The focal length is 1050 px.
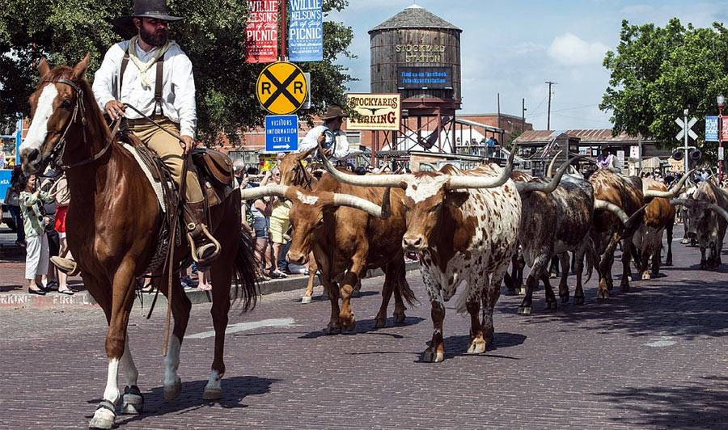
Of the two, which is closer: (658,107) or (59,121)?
(59,121)

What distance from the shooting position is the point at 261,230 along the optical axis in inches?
691

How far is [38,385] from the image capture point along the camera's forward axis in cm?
857

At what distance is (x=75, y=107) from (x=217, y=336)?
7.66 feet

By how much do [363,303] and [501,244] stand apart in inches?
187

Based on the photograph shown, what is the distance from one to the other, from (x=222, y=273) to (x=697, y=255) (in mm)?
17856

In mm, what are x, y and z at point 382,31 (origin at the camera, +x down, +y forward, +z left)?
(-13328, 76625, -1324)

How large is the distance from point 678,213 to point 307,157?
2850 cm

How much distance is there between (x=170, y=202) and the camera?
7645mm

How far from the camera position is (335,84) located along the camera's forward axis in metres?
32.9

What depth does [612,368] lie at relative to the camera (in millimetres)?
9234

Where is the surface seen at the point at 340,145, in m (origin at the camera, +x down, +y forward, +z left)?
(-0.96, 14.48, 0.33)

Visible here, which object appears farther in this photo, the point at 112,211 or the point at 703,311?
the point at 703,311

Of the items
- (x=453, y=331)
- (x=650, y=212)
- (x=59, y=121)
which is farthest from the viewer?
(x=650, y=212)

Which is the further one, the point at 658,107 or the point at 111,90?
the point at 658,107

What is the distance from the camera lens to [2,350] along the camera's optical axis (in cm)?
1069

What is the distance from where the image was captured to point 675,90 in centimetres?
6206

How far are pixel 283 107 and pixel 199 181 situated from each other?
33.5 feet

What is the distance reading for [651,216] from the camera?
18.0 meters

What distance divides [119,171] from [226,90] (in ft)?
75.9

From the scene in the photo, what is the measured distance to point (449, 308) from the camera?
1416 cm

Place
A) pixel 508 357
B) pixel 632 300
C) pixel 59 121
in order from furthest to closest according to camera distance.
pixel 632 300 → pixel 508 357 → pixel 59 121

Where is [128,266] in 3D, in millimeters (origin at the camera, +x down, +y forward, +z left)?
(352, 7215, 1615)
